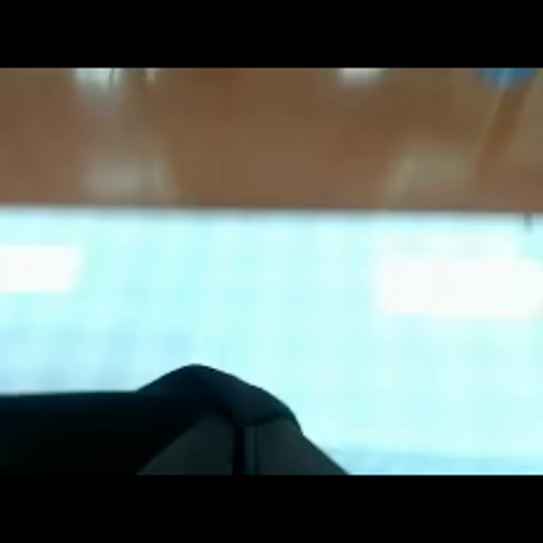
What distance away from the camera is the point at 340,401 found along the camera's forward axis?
680 millimetres

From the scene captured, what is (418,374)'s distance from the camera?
2.263 ft

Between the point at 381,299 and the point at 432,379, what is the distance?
0.13m

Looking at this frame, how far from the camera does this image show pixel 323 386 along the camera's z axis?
0.69m

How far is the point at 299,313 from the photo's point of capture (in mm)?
753

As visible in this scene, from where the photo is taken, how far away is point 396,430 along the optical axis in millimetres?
652

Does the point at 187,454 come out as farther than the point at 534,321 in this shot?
No

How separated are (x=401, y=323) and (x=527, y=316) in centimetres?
15.8

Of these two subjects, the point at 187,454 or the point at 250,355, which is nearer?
the point at 187,454

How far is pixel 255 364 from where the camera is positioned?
0.72 meters

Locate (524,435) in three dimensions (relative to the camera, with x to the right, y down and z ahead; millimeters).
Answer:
(329, 152, 635)

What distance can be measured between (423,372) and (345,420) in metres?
0.12

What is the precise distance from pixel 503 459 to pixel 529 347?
155 mm

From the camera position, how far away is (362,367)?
0.70 metres

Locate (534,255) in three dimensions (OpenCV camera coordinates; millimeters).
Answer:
(407, -63, 759)

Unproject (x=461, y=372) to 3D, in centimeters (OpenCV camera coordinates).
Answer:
(27.9, 8.7, 68.6)

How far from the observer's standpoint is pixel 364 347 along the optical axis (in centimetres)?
71.7

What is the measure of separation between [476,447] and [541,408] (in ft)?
0.31

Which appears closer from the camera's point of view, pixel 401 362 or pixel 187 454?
pixel 187 454

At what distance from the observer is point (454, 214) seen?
81.3 centimetres

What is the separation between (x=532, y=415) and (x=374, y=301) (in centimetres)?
22.9
